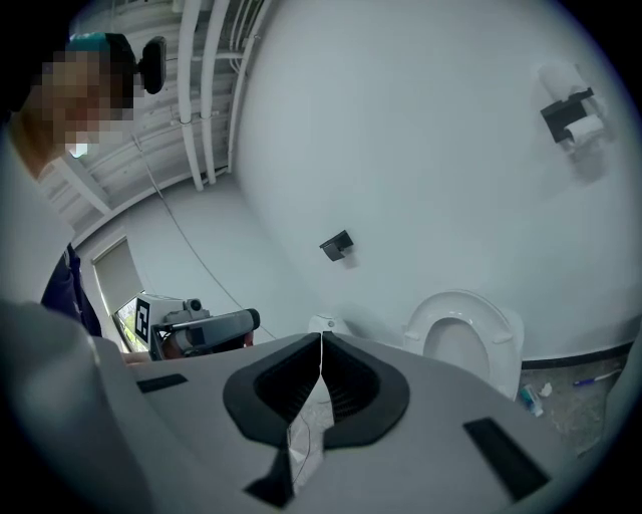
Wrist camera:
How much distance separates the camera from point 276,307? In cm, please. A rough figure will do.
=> 160 cm, roughly.
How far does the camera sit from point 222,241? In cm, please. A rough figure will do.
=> Roughly 148 cm.
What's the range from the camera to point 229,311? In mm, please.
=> Roughly 1378 mm from the viewpoint.
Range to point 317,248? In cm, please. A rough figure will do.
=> Estimated at 113 cm.
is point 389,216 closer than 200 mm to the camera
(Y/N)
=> N
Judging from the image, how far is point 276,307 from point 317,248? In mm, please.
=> 907 mm
